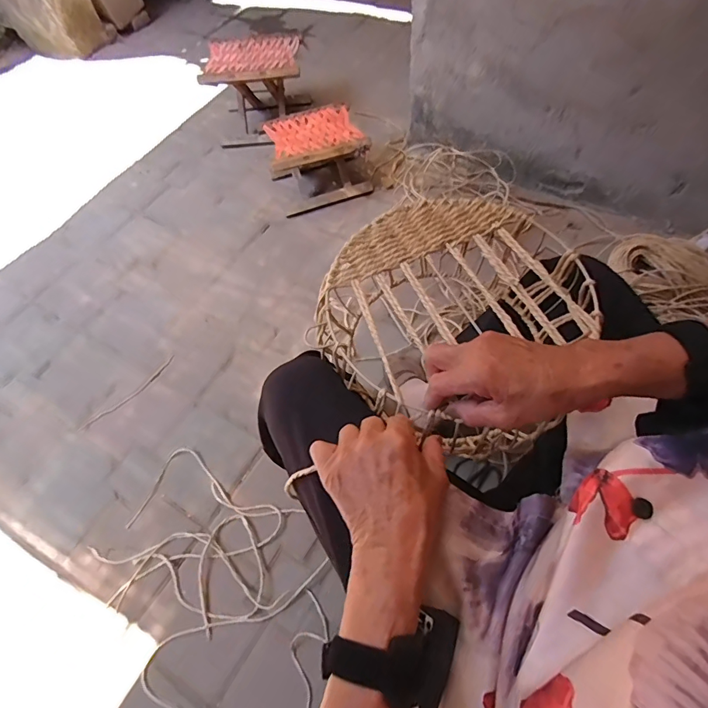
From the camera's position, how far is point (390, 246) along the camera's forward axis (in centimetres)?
51.0

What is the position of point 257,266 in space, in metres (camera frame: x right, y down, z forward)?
(-0.279, -0.255, 1.259)

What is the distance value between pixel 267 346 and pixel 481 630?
873 millimetres

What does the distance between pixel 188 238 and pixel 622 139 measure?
1236 millimetres

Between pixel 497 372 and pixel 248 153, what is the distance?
1501 mm

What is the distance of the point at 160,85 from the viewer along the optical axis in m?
1.960

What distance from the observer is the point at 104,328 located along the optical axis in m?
1.185

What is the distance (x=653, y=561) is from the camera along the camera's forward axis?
0.837 feet

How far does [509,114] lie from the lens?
124.9 cm

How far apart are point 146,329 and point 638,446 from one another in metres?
1.106

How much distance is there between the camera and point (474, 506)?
1.283 ft

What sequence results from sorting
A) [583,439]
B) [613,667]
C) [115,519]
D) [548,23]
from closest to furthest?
[613,667] → [583,439] → [115,519] → [548,23]

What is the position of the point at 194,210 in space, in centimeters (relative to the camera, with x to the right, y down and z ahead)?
(-49.8, -44.7, 135.3)

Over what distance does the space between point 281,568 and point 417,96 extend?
1328 millimetres

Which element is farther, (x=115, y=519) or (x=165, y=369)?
(x=165, y=369)

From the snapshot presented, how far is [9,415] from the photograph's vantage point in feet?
3.407

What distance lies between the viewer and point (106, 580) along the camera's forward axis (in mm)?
815

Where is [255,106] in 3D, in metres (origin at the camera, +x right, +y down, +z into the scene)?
(-0.383, -0.966, 1.691)

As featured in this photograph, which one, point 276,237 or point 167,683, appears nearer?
point 167,683

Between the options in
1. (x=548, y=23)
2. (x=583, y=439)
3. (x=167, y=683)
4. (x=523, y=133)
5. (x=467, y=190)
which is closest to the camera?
(x=583, y=439)

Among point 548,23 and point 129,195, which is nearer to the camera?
point 548,23

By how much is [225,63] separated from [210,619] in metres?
1.598

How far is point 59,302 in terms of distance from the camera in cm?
122.2
